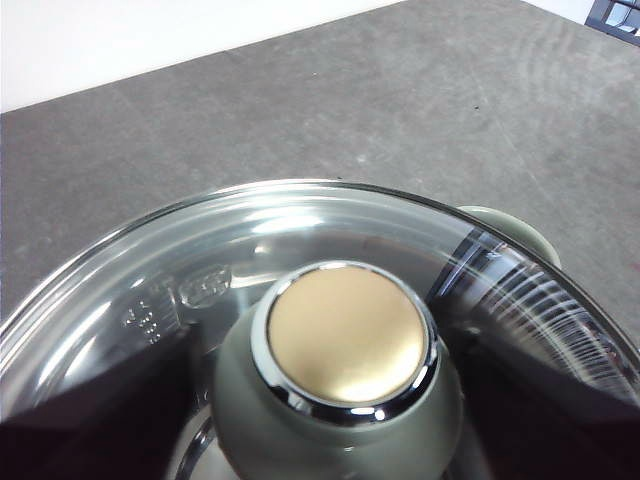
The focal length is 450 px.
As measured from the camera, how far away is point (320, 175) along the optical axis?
0.450 m

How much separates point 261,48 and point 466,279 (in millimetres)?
519

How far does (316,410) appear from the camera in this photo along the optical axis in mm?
101

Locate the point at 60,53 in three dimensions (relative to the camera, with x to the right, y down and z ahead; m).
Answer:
(-0.286, -0.201, 0.489)

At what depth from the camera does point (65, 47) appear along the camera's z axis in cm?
48.8

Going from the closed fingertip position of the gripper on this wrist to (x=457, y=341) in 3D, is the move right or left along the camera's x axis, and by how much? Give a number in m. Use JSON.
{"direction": "right", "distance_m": 0.036}

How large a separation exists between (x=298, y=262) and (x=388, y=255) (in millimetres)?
44

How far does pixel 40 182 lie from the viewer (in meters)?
0.421

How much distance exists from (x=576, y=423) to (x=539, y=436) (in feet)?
0.041

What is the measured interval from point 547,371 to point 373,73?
551 millimetres

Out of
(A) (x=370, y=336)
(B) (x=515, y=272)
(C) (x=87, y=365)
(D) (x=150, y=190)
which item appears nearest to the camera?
(A) (x=370, y=336)

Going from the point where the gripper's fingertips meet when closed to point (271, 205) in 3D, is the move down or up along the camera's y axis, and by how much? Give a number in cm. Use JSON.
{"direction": "up", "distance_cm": 4.4}

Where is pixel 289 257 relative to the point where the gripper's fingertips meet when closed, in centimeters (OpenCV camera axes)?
(-1.8, -1.9, 8.9)

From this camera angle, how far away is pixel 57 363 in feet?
0.561

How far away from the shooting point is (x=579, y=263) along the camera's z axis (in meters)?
0.389

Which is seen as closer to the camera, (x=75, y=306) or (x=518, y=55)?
(x=75, y=306)

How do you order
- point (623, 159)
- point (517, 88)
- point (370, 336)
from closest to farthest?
point (370, 336), point (623, 159), point (517, 88)

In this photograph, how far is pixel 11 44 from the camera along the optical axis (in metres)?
0.453

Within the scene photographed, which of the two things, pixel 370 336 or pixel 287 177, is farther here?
pixel 287 177

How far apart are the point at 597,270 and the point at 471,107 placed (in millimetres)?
254

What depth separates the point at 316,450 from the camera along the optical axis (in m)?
0.106

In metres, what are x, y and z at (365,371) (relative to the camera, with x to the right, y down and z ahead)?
(0.009, 0.030, 0.105)

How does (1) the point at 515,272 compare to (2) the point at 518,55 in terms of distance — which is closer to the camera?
(1) the point at 515,272

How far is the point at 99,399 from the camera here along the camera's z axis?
0.086 metres

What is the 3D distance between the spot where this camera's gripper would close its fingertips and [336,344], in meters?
0.023

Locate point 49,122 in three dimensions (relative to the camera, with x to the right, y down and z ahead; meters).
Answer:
(-0.294, -0.126, 0.484)
